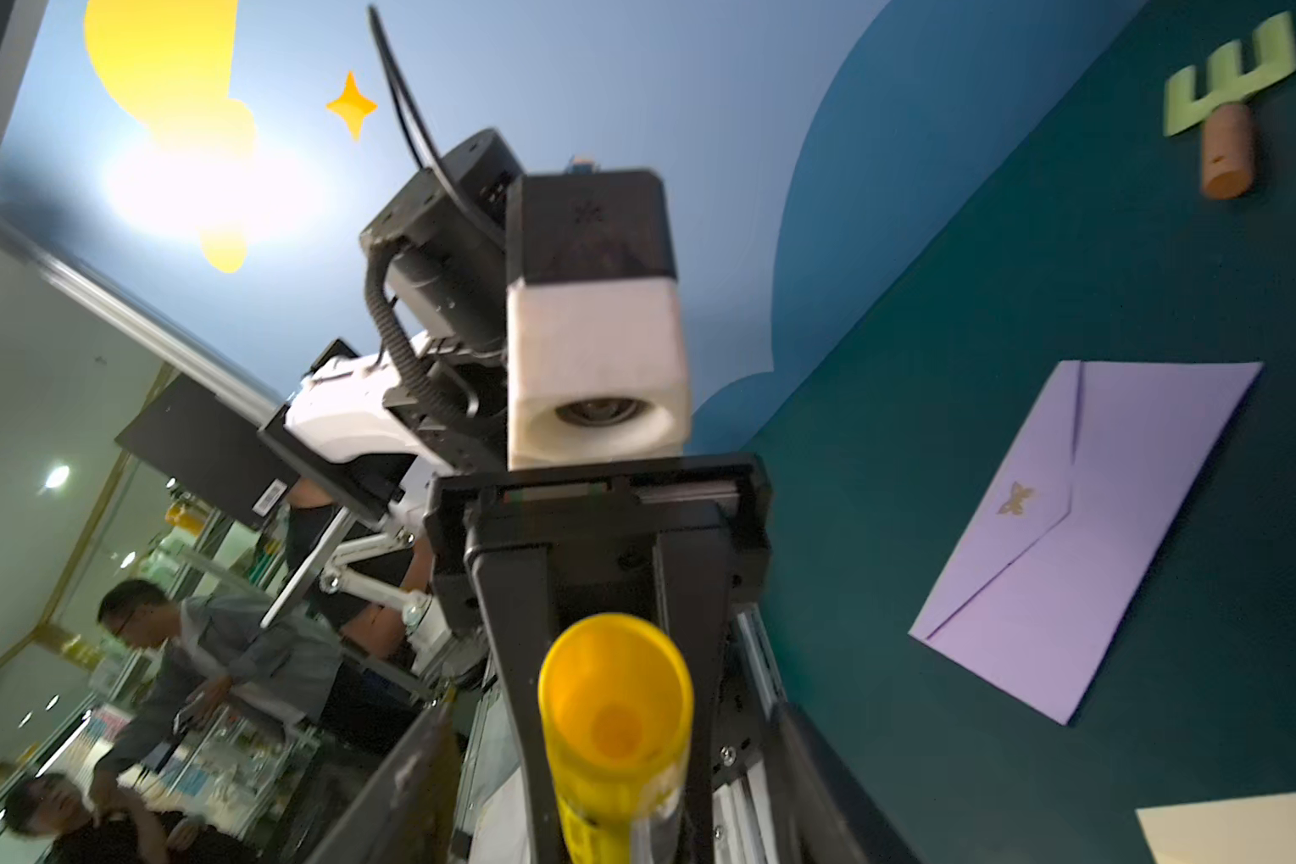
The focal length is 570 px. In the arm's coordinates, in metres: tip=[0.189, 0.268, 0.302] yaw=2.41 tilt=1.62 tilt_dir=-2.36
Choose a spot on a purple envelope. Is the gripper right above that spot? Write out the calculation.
Purple envelope: pixel (1123, 427)
Spot straight below the gripper: (625, 746)
Offset right in the image ≈ 0.161 m
Offset up in the image ≈ 0.258 m
Image right, in the arm's axes = (cos(yaw), sin(yaw)) = (cos(2.41), sin(2.41)) = (-0.744, 0.668)
Image up, in the arm's axes = (-sin(yaw), cos(yaw)) = (-0.668, -0.744)
Move = offset right * image right + offset up * image up = 0.161 * (-0.744, 0.668) + 0.258 * (-0.668, -0.744) = (-0.292, -0.084) m
Target = tip + move = (0.189, 0.268) + (-0.292, -0.084) = (-0.103, 0.184) m
Distance to move = sqrt((-0.292)^2 + (-0.084)^2) = 0.304 m
Lined up (within 0.02 m)? 0.304 >= 0.02, so no
